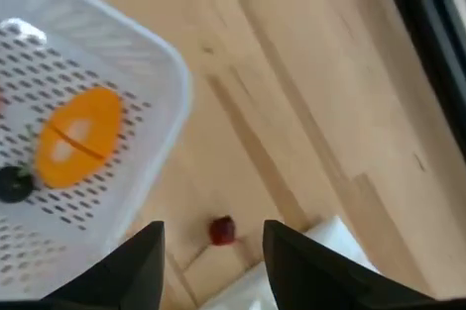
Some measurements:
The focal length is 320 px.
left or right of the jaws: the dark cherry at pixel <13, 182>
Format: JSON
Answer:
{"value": "left"}
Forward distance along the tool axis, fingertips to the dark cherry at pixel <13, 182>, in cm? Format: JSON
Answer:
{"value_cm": 10.0}
